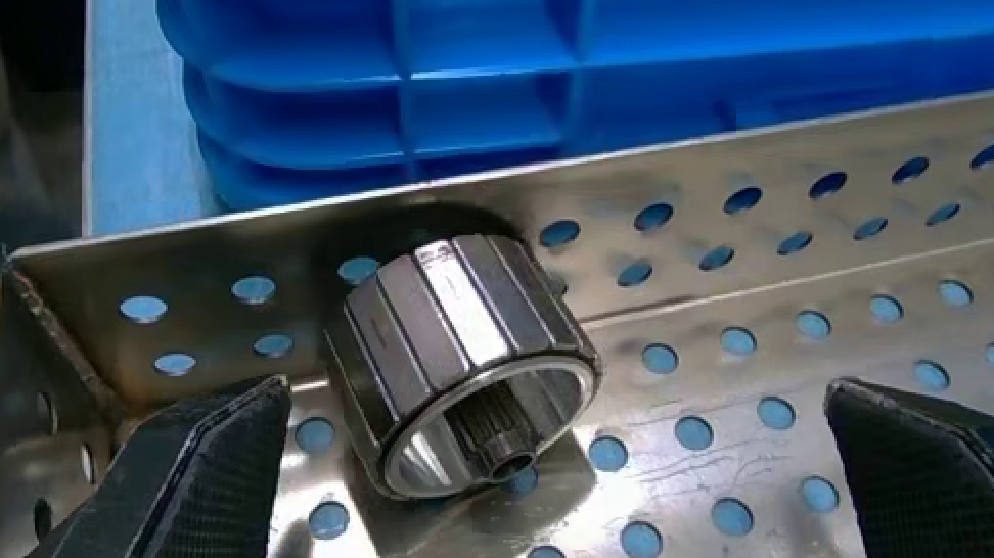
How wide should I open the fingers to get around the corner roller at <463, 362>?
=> 3.2 cm.
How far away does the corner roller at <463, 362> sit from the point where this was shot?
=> 9.7 cm.
